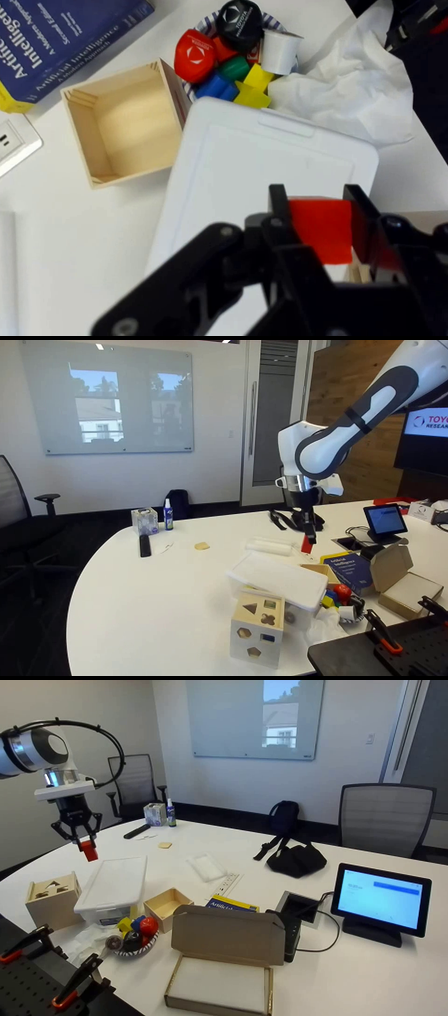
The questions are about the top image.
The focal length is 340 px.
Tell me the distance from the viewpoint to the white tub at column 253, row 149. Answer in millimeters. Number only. 355
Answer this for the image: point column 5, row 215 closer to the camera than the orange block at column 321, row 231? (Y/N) N.
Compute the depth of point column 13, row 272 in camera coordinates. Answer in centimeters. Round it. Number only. 52
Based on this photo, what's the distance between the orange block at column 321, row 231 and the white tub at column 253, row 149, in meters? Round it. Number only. 0.21
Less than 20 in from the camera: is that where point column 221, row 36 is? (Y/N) Y.
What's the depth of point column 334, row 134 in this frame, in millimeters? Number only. 340
